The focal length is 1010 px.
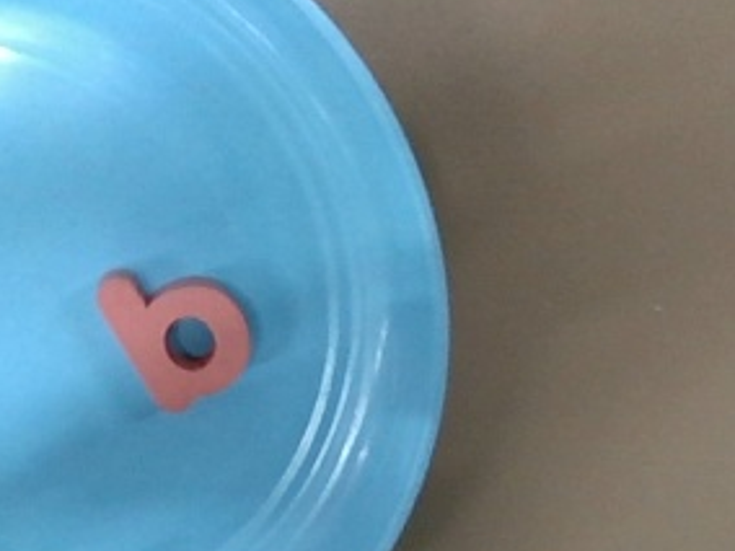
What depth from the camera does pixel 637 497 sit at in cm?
25.2

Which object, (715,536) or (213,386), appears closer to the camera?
(213,386)

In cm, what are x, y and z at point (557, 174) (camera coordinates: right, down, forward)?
(4.2, -2.3, 22.5)

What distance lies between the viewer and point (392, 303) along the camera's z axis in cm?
20.7

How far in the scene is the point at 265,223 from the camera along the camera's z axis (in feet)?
0.69

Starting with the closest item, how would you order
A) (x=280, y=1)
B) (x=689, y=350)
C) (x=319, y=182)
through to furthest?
(x=280, y=1) → (x=319, y=182) → (x=689, y=350)

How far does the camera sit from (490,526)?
247 millimetres

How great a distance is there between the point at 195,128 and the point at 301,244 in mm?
33

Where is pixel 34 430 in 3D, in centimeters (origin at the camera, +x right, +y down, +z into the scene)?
(-7.2, 3.3, 21.5)

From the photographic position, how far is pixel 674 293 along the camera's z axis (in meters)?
0.24

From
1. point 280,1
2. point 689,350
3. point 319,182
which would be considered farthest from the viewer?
point 689,350

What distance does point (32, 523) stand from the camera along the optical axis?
0.722ft

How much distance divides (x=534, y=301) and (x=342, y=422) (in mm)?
53

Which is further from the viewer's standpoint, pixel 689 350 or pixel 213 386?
pixel 689 350

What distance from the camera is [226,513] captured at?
22.5cm

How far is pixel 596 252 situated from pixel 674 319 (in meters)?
0.03

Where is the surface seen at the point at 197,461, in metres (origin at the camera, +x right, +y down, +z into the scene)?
(-0.038, 0.041, 0.222)

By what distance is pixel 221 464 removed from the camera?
0.22 m

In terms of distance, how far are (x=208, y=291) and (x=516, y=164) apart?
2.87 inches

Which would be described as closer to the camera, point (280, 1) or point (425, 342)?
point (280, 1)

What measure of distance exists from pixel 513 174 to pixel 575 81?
24mm

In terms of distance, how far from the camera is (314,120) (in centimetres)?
19.7

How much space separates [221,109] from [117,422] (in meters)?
0.07
